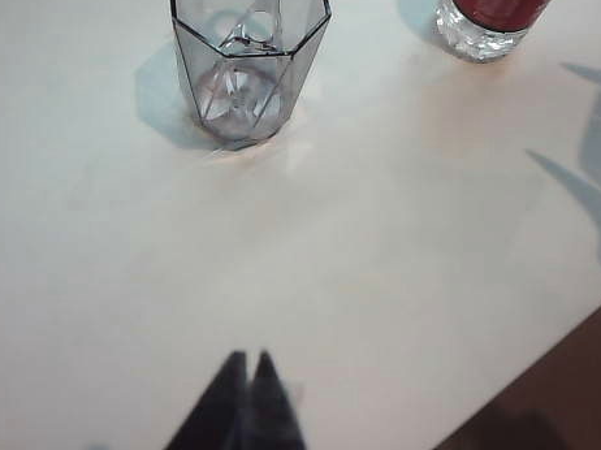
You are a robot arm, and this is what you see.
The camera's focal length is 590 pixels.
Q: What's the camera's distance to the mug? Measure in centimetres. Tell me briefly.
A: Relative to the camera, the mug sits at a depth of 37.7cm.
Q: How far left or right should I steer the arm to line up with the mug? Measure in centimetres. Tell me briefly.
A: The TCP must translate sideways to align with the mug, by 3.2cm to the left.
